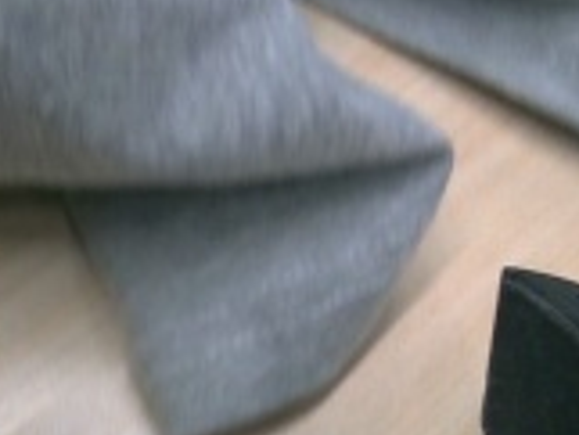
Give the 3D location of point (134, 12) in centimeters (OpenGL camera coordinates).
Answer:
(-2.2, 2.8, -10.8)

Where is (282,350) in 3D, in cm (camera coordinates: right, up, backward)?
(-0.2, -2.2, -13.0)

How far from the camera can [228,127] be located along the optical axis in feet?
0.388

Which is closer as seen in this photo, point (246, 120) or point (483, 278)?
point (246, 120)

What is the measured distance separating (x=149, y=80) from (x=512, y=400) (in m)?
0.064

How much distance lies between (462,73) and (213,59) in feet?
0.287

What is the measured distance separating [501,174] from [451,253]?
25 millimetres

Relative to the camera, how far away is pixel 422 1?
0.185 metres

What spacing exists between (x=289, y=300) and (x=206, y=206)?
0.022 meters

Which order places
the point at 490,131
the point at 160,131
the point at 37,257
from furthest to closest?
the point at 490,131 > the point at 37,257 > the point at 160,131

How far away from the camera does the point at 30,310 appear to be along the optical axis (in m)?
0.129

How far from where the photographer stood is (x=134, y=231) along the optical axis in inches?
5.36

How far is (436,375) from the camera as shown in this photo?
5.54 inches

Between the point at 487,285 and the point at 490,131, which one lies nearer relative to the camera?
the point at 487,285

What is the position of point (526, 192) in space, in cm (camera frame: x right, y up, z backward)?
(4.8, 0.5, -17.1)

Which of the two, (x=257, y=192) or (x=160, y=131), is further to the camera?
(x=257, y=192)

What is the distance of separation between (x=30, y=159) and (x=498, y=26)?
114 mm

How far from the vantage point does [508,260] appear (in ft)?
0.523

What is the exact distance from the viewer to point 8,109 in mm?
103

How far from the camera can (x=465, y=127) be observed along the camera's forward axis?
0.585ft

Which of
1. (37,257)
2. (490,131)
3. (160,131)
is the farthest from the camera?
(490,131)

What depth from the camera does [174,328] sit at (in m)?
0.129
